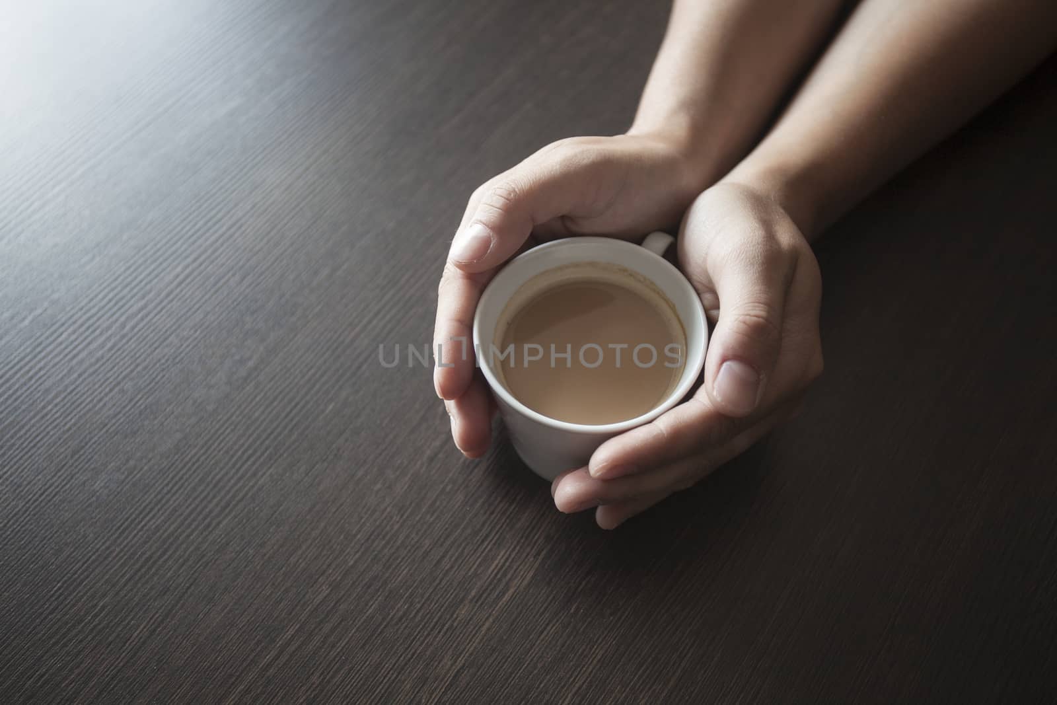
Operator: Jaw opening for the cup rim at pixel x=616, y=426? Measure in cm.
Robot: 8.2 cm
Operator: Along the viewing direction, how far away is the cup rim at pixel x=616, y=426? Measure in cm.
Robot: 31.9 cm
